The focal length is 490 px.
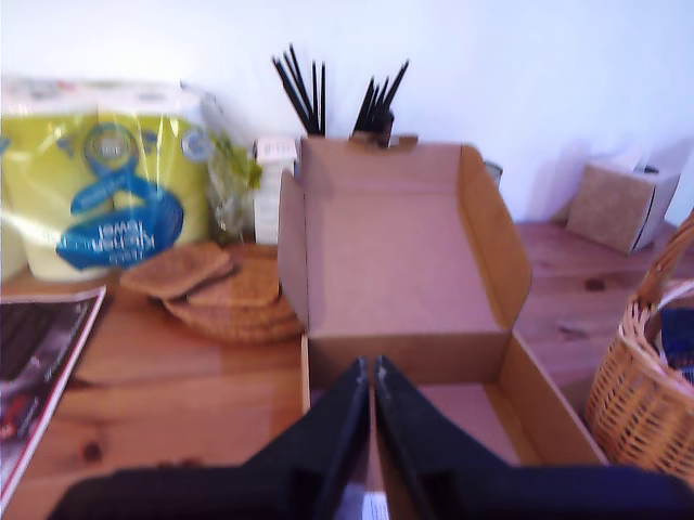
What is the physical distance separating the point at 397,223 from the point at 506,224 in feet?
0.381

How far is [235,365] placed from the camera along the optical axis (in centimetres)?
47.7

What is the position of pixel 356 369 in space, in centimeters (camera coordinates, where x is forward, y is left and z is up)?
(12.2, 0.0, -2.6)

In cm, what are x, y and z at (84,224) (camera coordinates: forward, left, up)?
(54.3, 29.8, 4.5)

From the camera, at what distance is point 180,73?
0.603 metres

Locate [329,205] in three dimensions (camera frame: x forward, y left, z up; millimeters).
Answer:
(530, 28, 66)

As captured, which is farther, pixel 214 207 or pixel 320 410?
pixel 214 207

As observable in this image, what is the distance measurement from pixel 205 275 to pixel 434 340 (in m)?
0.269

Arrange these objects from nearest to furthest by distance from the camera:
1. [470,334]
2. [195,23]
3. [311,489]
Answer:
[311,489] < [470,334] < [195,23]

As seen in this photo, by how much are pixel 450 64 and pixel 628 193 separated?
329mm

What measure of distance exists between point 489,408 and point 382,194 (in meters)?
0.250

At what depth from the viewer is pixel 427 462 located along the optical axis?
0.080 m

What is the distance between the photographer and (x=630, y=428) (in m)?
0.344

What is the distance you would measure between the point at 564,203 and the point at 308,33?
20.28 inches

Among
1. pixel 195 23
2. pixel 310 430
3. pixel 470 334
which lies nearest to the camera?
pixel 310 430

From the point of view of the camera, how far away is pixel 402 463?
0.288 feet

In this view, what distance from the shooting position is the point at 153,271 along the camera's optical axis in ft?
1.815

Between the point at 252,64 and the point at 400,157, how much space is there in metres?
0.232

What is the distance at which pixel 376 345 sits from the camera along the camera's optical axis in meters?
0.434

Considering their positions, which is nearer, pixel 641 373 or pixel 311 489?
pixel 311 489

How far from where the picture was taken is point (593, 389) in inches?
15.30

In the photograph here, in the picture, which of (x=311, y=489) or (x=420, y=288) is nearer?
(x=311, y=489)

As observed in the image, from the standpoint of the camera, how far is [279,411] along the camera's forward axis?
1.410ft
